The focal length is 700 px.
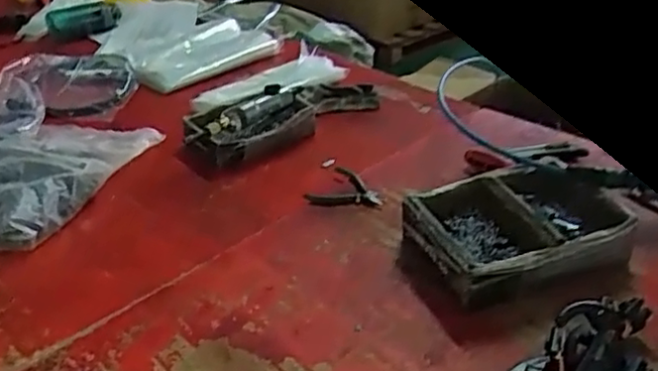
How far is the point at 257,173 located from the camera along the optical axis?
44.06 inches

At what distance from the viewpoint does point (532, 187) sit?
96.4 cm

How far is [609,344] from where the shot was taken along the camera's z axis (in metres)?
0.70

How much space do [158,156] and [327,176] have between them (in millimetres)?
314

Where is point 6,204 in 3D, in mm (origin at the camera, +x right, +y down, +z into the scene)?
(-451, 27, 983)

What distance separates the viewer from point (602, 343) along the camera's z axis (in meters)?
0.70

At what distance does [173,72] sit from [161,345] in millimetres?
778

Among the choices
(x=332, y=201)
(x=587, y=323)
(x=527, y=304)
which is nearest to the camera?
(x=587, y=323)

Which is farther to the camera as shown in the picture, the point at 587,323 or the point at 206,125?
the point at 206,125

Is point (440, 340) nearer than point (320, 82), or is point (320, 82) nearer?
point (440, 340)

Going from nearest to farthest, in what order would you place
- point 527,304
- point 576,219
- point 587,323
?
point 587,323
point 527,304
point 576,219

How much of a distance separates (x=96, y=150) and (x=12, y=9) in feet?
3.19

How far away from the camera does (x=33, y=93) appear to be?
1.35m

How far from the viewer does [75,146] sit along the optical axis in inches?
46.27

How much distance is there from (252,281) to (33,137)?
0.53 meters

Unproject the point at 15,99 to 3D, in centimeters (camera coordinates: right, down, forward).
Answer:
(-59.7, -16.3, 133.9)

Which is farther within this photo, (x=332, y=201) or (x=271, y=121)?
(x=271, y=121)

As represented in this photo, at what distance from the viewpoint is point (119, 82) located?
1.43m

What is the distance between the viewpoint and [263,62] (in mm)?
1484

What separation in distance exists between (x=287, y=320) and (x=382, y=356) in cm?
12.7

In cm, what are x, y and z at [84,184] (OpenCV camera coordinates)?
(-36.7, -0.2, 105.8)

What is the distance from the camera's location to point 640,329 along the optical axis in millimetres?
752

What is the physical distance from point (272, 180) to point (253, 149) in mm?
58
